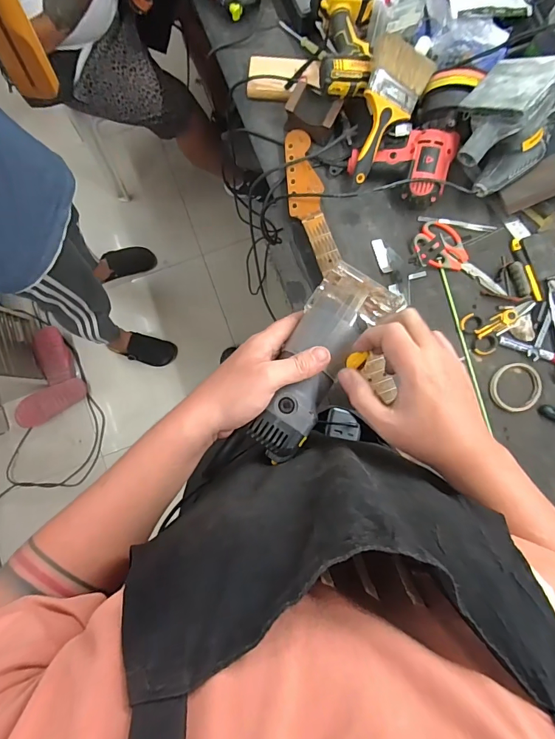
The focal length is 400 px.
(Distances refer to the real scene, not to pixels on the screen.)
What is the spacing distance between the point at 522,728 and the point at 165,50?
1585 mm

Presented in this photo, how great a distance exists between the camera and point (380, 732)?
167 millimetres

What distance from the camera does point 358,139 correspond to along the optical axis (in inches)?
30.32

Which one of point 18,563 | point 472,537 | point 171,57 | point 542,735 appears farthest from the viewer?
point 171,57

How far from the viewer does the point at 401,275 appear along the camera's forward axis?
2.402 ft

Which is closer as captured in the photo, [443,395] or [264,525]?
[264,525]

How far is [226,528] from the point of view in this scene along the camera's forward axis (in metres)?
0.267

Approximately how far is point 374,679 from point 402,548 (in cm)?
5.6

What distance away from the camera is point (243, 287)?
151.3cm

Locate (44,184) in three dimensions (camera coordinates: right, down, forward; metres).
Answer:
(-0.428, -0.340, 0.715)

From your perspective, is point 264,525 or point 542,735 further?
point 264,525

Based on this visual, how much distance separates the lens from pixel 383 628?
0.205 metres

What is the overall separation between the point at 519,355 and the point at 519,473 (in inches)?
16.92

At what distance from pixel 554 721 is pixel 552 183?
779 mm

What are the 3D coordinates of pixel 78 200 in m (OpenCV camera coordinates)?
(-0.930, -0.793, 1.821)

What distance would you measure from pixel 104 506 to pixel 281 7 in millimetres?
987

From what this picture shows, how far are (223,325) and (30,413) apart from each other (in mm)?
768

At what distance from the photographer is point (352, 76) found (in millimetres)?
684

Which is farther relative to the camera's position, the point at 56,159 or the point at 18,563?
the point at 56,159

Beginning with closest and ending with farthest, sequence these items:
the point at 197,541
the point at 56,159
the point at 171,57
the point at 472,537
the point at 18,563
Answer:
1. the point at 197,541
2. the point at 472,537
3. the point at 18,563
4. the point at 56,159
5. the point at 171,57

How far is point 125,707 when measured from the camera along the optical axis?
0.564 feet

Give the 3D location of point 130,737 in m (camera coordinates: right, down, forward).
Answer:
(-0.058, 0.145, 0.161)

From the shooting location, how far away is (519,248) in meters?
0.741
